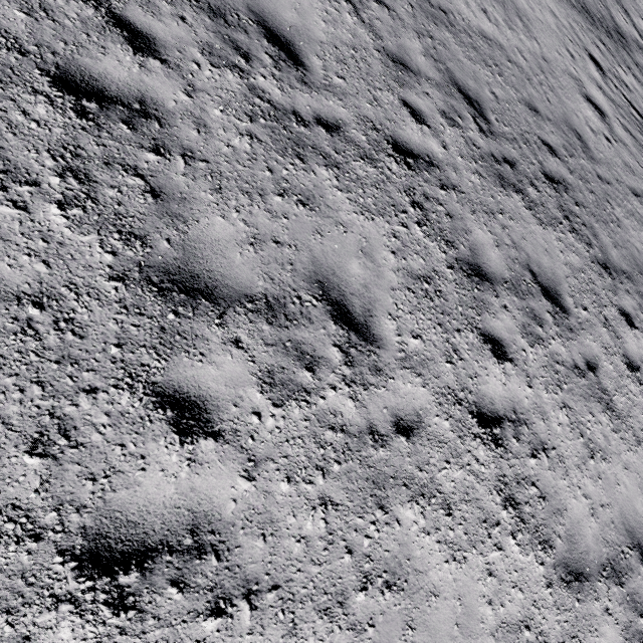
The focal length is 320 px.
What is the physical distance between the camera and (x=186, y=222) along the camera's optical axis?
319 cm

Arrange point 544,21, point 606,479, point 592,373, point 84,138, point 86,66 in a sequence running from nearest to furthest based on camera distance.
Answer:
point 84,138, point 86,66, point 606,479, point 592,373, point 544,21

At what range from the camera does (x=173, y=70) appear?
3.66 metres

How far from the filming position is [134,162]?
10.3ft

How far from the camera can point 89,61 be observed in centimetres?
326

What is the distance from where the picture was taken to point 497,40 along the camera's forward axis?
8117 mm

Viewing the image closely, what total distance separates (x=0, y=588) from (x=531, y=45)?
14.2m

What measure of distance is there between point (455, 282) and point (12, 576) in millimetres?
5168

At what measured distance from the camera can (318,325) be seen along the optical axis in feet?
11.5

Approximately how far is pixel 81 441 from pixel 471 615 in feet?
13.4

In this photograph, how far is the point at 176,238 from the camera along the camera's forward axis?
3.10 m

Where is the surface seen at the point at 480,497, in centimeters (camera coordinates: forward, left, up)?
(378, -187, -207)

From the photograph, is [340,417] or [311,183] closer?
[340,417]

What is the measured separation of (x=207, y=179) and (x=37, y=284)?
6.01 feet

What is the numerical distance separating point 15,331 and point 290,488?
253 cm

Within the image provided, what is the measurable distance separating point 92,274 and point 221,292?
1051mm

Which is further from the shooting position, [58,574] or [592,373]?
[592,373]

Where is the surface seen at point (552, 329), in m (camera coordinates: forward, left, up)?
(5.30, -3.80, -0.12)

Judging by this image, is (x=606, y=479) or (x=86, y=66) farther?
(x=606, y=479)

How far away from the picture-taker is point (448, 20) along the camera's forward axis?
7.25 meters

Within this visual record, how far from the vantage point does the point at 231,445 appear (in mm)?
2818

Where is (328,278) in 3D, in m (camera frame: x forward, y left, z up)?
(3.73, -0.08, 0.49)

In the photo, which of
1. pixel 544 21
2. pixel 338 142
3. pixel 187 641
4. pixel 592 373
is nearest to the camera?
pixel 187 641
